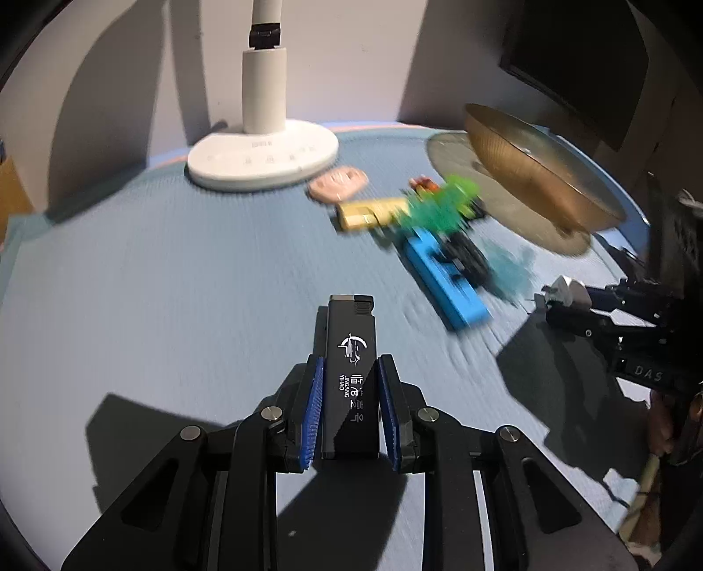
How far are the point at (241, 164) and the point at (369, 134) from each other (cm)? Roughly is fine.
About 18 cm
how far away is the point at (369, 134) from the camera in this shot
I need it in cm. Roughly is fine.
About 30 cm
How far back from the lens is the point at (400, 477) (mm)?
About 100 mm
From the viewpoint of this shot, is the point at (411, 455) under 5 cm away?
No
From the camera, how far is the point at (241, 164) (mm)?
About 202 mm
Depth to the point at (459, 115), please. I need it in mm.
About 405 mm
